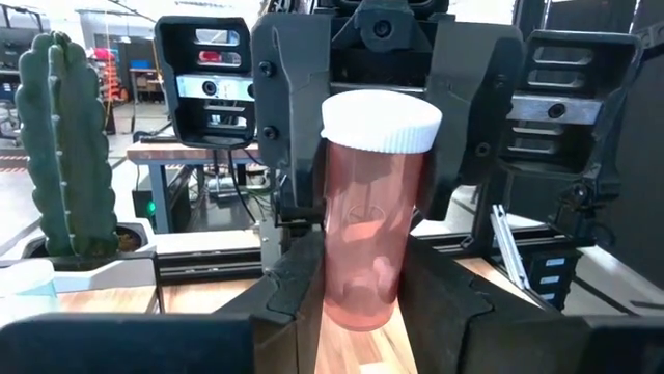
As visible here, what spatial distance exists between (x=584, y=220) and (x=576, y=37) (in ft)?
2.337

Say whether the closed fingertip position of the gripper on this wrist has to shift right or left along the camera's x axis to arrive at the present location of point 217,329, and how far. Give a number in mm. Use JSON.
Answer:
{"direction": "left", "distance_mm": 22}

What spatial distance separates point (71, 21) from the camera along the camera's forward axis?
4.380 meters

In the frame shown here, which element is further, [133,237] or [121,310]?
[133,237]

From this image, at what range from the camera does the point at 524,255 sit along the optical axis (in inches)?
26.70

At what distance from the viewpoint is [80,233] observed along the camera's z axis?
13.35 inches

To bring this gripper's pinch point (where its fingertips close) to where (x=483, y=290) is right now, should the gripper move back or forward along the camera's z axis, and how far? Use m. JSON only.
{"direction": "back", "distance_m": 0.042}

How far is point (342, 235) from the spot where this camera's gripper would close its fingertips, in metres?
0.025

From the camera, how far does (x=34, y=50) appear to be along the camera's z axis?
0.934ft

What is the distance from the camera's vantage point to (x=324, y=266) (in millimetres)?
92

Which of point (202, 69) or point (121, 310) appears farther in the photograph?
point (121, 310)

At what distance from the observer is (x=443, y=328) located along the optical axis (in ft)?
0.227

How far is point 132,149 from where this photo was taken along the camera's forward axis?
1401 millimetres

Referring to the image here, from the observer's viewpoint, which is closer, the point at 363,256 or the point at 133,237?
the point at 363,256

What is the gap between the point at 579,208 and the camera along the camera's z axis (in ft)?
2.246

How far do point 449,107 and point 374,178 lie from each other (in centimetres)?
5.3

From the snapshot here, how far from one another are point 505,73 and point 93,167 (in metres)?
0.365

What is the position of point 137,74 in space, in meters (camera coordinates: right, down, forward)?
(-2.758, -1.618, 4.671)

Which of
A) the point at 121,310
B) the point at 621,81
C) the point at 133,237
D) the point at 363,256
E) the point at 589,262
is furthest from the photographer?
the point at 589,262

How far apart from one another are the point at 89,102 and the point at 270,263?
346mm

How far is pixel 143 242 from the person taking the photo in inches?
15.63

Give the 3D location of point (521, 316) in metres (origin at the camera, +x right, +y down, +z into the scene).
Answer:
(0.033, 0.022, 0.058)

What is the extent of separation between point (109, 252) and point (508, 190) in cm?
62.9

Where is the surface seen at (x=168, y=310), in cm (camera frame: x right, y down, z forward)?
(-23.7, 17.2, 47.7)

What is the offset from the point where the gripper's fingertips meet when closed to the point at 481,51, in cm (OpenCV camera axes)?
(4.9, -7.4, 2.4)

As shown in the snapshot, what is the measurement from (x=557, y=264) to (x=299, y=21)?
0.774 metres

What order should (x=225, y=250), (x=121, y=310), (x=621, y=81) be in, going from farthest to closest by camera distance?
(x=225, y=250)
(x=121, y=310)
(x=621, y=81)
